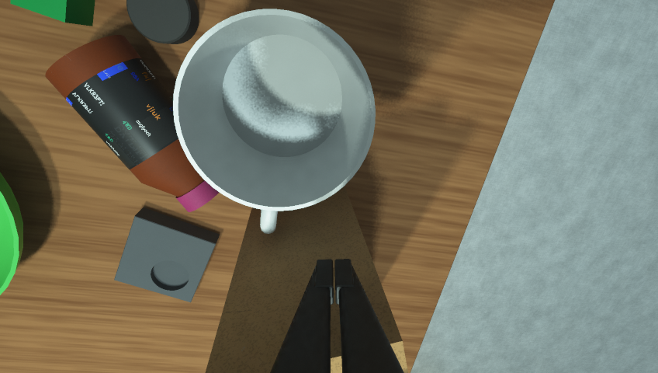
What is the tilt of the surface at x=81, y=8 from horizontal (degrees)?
around 90°
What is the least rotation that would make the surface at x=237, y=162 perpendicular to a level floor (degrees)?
around 3°
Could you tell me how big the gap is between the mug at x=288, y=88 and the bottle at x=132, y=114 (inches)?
around 0.5 inches
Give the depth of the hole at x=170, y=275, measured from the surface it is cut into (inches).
around 0.2 inches
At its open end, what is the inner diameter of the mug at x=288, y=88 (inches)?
around 3.7 inches
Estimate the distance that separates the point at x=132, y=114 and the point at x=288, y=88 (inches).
around 3.9 inches
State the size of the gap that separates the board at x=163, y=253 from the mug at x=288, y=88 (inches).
around 2.4 inches
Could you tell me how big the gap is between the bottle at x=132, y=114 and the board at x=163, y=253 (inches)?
around 1.1 inches
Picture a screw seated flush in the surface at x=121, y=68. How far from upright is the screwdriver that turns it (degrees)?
around 50°
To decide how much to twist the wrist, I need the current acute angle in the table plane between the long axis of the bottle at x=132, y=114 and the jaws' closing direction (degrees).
around 61°
